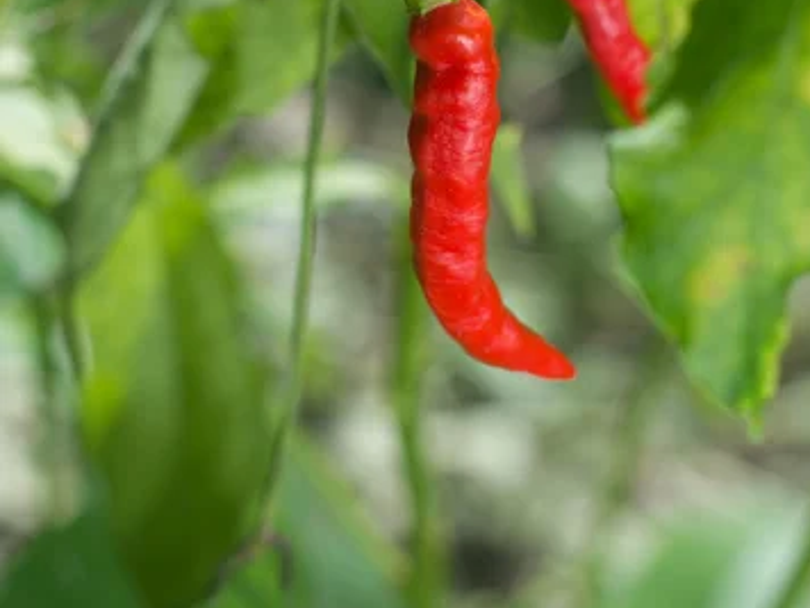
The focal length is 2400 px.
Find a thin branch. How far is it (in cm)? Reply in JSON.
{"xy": [310, 162], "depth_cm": 26.4}
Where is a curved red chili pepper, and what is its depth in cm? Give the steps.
Pixel: (463, 190)
Endpoints: (435, 7), (490, 363)
Span in pixels = √((490 - 435)² + (363 - 7)²) = 360 px
Actual span ≈ 3.5 cm
Depth = focal length · actual span / span in pixels = 2400 · 3.5 / 360 = 23.3 cm
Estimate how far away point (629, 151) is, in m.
0.260
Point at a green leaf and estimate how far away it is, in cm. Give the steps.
Pixel: (174, 395)
Endpoints: (160, 171), (183, 600)
Span in pixels = √((183 - 160)² + (600 - 171)²) = 430 px
Actual span ≈ 6.7 cm
Depth = focal length · actual span / span in pixels = 2400 · 6.7 / 430 = 37.4 cm
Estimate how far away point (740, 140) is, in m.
0.258
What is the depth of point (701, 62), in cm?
26.3
